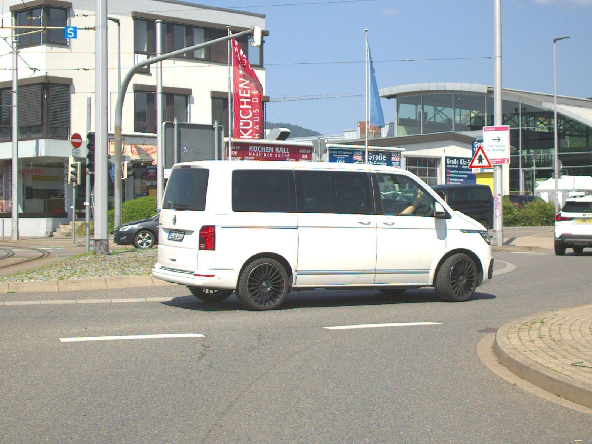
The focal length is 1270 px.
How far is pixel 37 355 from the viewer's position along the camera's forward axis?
1210cm

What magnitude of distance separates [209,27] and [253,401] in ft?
181

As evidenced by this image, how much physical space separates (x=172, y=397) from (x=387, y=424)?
6.41ft

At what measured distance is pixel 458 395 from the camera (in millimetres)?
9746

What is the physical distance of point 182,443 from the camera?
776 cm

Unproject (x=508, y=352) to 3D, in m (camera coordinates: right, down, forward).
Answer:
(1.92, 1.17, 11.44)

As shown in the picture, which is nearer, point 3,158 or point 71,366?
point 71,366

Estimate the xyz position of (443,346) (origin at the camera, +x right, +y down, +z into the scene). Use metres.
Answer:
(1.51, 1.27, 12.98)

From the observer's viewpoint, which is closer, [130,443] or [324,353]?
[130,443]

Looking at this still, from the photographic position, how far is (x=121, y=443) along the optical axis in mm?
7927

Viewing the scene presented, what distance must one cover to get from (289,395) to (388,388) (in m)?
0.94

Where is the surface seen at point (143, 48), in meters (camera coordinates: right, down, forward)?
(-7.33, -8.27, 60.59)

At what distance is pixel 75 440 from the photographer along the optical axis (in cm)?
799

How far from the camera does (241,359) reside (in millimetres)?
11942

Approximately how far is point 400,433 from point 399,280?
29.3 ft

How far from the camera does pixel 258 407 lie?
30.0 feet

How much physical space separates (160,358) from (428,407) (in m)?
3.53

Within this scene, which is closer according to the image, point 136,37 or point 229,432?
point 229,432

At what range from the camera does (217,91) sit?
64.0 metres

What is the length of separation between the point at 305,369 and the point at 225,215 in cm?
529

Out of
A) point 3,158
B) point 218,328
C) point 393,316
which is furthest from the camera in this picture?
point 3,158

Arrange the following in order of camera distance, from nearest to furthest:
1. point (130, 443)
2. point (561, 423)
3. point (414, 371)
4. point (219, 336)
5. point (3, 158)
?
point (130, 443) → point (561, 423) → point (414, 371) → point (219, 336) → point (3, 158)

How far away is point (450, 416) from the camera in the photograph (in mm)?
8902
